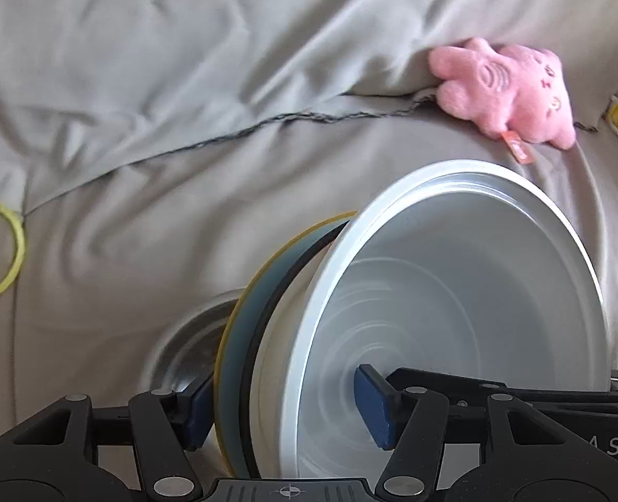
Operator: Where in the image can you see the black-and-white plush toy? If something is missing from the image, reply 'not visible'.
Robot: not visible
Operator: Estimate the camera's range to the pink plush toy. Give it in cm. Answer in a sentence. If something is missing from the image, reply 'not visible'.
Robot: It's 43.4 cm away.
